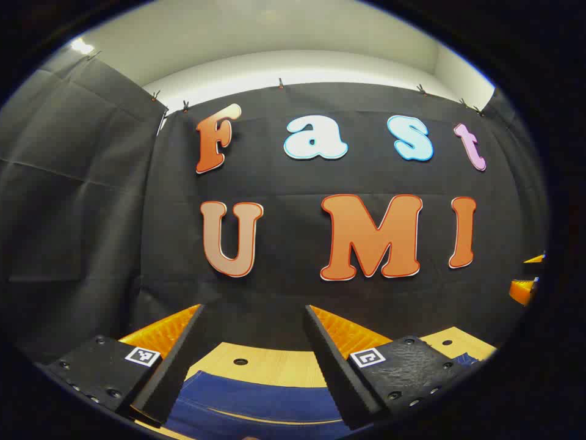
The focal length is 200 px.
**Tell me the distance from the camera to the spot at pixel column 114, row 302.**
Roughly 50.2 cm

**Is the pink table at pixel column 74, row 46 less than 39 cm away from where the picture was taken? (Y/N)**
I can't tell, because I don't see any pink table.

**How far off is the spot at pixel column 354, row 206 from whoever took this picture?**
Roughly 67.6 cm

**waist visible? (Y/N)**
N

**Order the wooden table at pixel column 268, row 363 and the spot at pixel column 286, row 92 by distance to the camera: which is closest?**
The wooden table at pixel column 268, row 363

